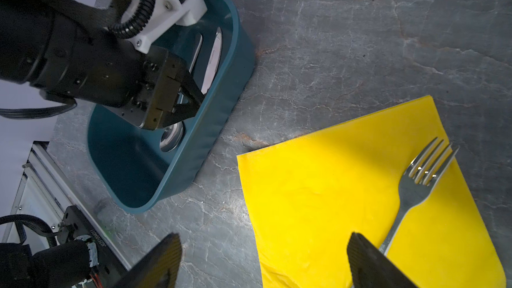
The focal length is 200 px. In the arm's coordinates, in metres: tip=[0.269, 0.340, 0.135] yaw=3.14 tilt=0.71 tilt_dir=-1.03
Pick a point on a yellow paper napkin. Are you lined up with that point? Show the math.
Yellow paper napkin: at (314, 190)
Spot straight below the gripper: (308, 197)
Offset right in the picture ≈ 0.006 m
Offset up in the picture ≈ 0.007 m
Picture right, in the arm's axes = (cos(yaw), sin(yaw)) = (cos(3.14), sin(3.14)) = (-1.000, 0.002)
Picture up, in the arm's axes = (-sin(yaw), cos(yaw)) = (-0.002, -1.000)
Move = offset right × picture right + offset up × picture up = 0.006 × (-1.000, 0.002) + 0.007 × (-0.002, -1.000) = (-0.006, -0.007) m
New position = tip + move = (0.269, 0.340) + (-0.006, -0.007) = (0.263, 0.333) m
Distance to move = √((-0.006)² + (-0.007)²) = 0.009 m
Lined up (within 0.02 m)? 0.009 < 0.02, so yes
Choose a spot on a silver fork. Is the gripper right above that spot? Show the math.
Silver fork: at (417, 187)
Spot straight below the gripper: (308, 197)
Offset right in the picture ≈ 0.093 m
Offset up in the picture ≈ 0.013 m
Picture right, in the arm's axes = (cos(yaw), sin(yaw)) = (cos(3.14), sin(3.14)) = (-1.000, 0.002)
Picture up, in the arm's axes = (-sin(yaw), cos(yaw)) = (-0.002, -1.000)
Move = offset right × picture right + offset up × picture up = 0.093 × (-1.000, 0.002) + 0.013 × (-0.002, -1.000) = (-0.093, -0.013) m
New position = tip + move = (0.269, 0.340) + (-0.093, -0.013) = (0.176, 0.327) m
Distance to move = √((-0.093)² + (-0.013)²) = 0.094 m
Lined up (within 0.02 m)? 0.094 ≥ 0.02, so no
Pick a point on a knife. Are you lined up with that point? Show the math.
Knife: at (215, 54)
Spot straight below the gripper: (308, 197)
Offset right in the picture ≈ -0.121 m
Offset up in the picture ≈ 0.172 m
Picture right, in the arm's axes = (cos(yaw), sin(yaw)) = (cos(3.14), sin(3.14)) = (-1.000, 0.002)
Picture up, in the arm's axes = (-sin(yaw), cos(yaw)) = (-0.002, -1.000)
Move = offset right × picture right + offset up × picture up = -0.121 × (-1.000, 0.002) + 0.172 × (-0.002, -1.000) = (0.121, -0.172) m
New position = tip + move = (0.269, 0.340) + (0.121, -0.172) = (0.390, 0.168) m
Distance to move = √(0.121² + (-0.172)²) = 0.210 m
Lined up (within 0.02 m)? 0.210 ≥ 0.02, so no
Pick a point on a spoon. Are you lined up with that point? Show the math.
Spoon: at (171, 138)
Spot straight below the gripper: (308, 197)
Offset right in the picture ≈ -0.186 m
Offset up in the picture ≈ 0.066 m
Picture right, in the arm's axes = (cos(yaw), sin(yaw)) = (cos(3.14), sin(3.14)) = (-1.000, 0.002)
Picture up, in the arm's axes = (-sin(yaw), cos(yaw)) = (-0.002, -1.000)
Move = offset right × picture right + offset up × picture up = -0.186 × (-1.000, 0.002) + 0.066 × (-0.002, -1.000) = (0.186, -0.066) m
New position = tip + move = (0.269, 0.340) + (0.186, -0.066) = (0.455, 0.274) m
Distance to move = √(0.186² + (-0.066)²) = 0.197 m
Lined up (within 0.02 m)? 0.197 ≥ 0.02, so no
